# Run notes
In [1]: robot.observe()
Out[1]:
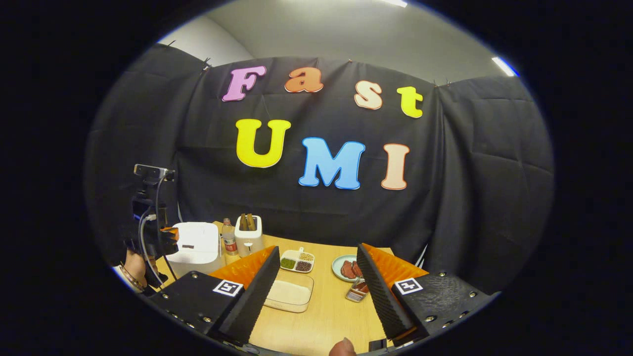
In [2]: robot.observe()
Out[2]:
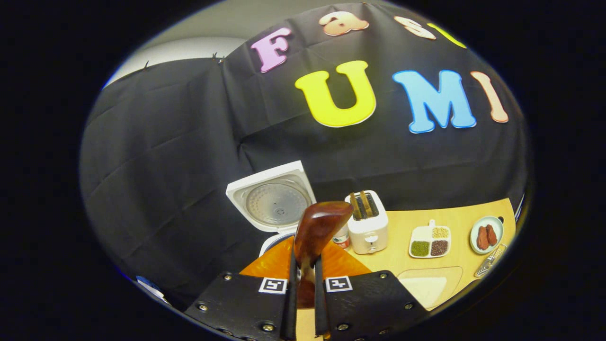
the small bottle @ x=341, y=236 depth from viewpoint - 17.0 in
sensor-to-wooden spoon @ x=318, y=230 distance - 3.0 in
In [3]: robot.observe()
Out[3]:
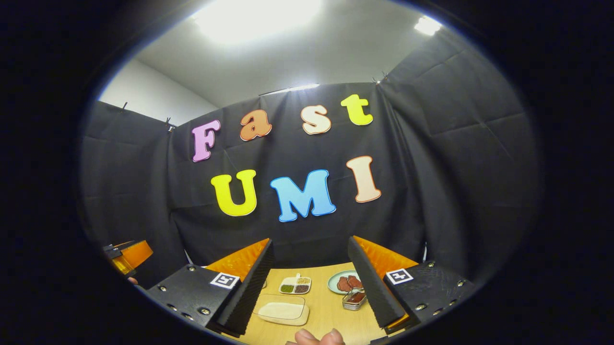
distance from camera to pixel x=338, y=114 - 38.8 in
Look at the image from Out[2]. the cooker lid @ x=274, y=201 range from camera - 16.3 in
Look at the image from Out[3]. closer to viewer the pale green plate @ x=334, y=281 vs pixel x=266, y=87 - The pale green plate @ x=334, y=281
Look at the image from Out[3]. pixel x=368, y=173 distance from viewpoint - 35.7 in
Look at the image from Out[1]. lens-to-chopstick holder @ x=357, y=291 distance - 15.6 in
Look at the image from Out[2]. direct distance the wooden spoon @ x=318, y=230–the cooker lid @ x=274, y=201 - 13.8 in
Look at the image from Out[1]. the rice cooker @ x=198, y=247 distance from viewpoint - 15.1 in
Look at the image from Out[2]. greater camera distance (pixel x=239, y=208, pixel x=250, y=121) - Pixel x=250, y=121
